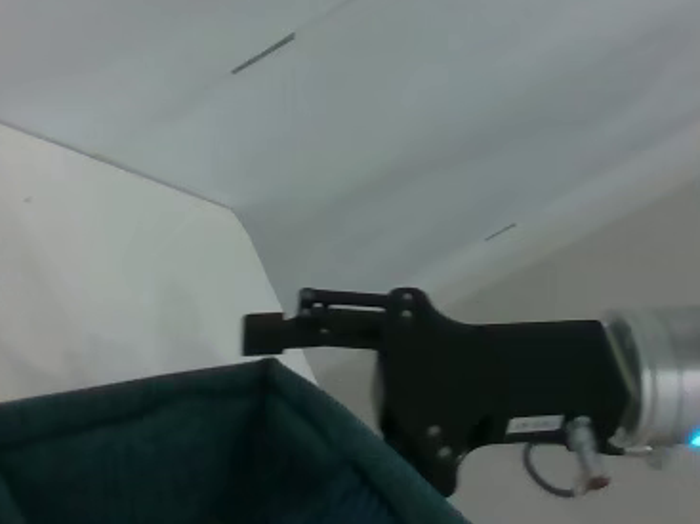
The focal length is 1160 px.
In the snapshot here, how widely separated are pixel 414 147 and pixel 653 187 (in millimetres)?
605

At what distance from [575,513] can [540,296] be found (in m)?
0.288

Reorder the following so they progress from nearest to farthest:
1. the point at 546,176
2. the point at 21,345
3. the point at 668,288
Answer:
the point at 21,345 → the point at 546,176 → the point at 668,288

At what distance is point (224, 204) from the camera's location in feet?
2.804

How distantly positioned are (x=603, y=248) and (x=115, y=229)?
0.981 m

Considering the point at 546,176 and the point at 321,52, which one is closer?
the point at 321,52

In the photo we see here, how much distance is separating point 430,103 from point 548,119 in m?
0.184

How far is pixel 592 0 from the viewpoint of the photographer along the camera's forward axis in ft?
2.539

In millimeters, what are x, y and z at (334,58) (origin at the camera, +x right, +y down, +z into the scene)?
(-9, -122, 690)

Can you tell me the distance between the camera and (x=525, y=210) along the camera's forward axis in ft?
4.092

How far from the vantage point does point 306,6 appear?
0.615 metres

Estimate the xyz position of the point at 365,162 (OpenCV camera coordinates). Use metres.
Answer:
(0.012, -0.076, 0.890)

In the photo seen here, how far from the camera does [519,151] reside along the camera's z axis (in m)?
1.029

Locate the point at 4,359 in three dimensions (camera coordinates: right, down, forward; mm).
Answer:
(-150, 42, 504)

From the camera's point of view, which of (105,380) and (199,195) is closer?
(105,380)

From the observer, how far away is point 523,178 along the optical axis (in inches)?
44.01

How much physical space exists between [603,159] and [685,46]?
0.244 metres

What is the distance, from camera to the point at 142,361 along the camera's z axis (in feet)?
2.038

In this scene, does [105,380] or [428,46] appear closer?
[105,380]

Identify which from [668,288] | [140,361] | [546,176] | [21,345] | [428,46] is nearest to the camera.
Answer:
[21,345]

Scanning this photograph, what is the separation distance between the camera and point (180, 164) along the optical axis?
751 millimetres

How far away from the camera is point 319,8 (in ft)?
2.046

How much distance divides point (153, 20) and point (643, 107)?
0.618m
